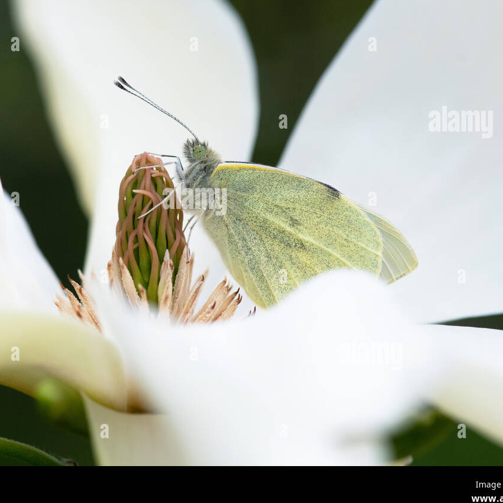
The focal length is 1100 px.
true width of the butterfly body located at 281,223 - 1.7 centimetres.
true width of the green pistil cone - 0.8 centimetres.
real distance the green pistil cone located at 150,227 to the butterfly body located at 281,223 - 2.0 centimetres.
